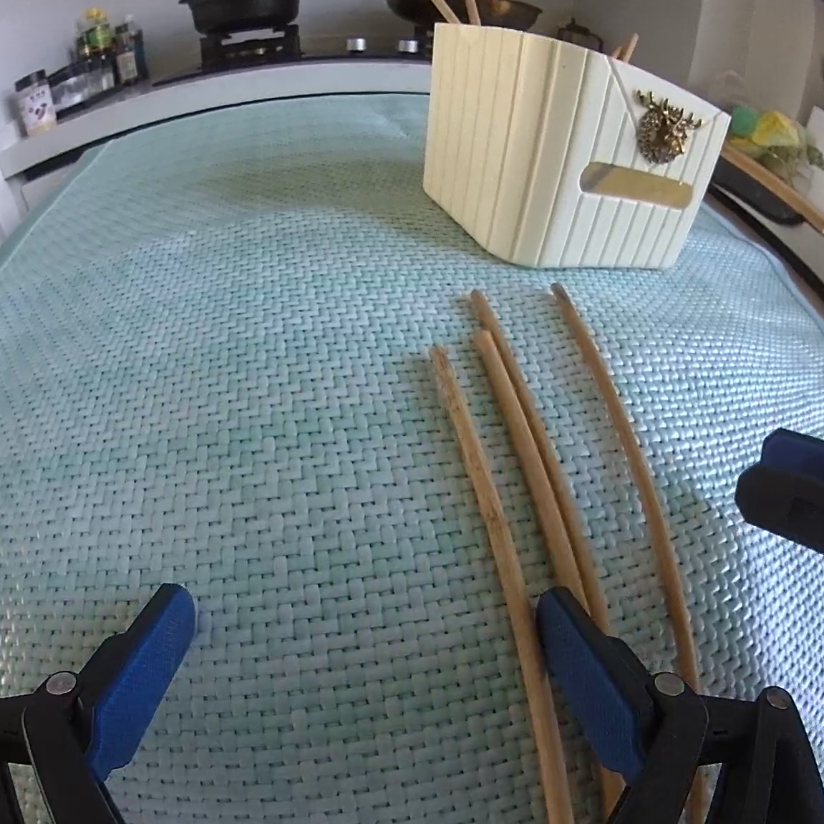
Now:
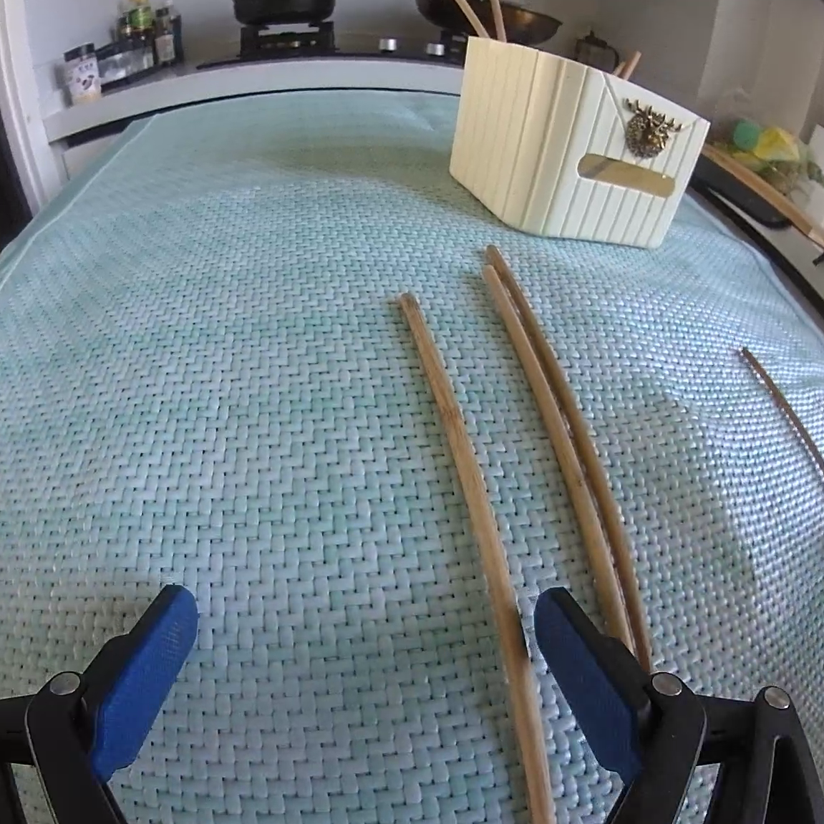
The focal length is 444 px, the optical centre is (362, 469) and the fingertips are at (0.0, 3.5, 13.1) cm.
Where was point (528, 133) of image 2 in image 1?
[515, 140]
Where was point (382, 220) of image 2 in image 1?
[338, 265]
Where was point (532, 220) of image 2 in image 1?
[524, 249]
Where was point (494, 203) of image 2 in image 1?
[476, 230]
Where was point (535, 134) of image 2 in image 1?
[524, 141]
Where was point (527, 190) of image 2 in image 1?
[517, 212]
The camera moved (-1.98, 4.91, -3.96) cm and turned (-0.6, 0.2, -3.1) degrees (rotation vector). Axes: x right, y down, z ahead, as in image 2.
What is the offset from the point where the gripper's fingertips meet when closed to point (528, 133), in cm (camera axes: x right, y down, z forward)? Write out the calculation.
Match in image 1: (515, 140)
Lens distortion: too large to triangulate
Estimated depth: about 19.2 cm
Right of the camera: about 9.8 cm
Down from the camera: about -19.9 cm
Offset = (right, down, depth) - fingertips = (9.8, -19.9, 19.2) - (0.0, 3.5, 13.1) = (9.8, -23.4, 6.1) cm
Is that point where the fingertips would close? no
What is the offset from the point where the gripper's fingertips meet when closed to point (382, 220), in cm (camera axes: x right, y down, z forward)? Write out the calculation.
Match in image 1: (338, 265)
Lens distortion: too large to triangulate
Estimated depth: about 24.1 cm
Right of the camera: about 1.2 cm
Down from the camera: about -15.2 cm
Offset = (right, down, depth) - fingertips = (1.2, -15.2, 24.1) - (0.0, 3.5, 13.1) = (1.2, -18.7, 11.0) cm
Is that point where the fingertips would close? no
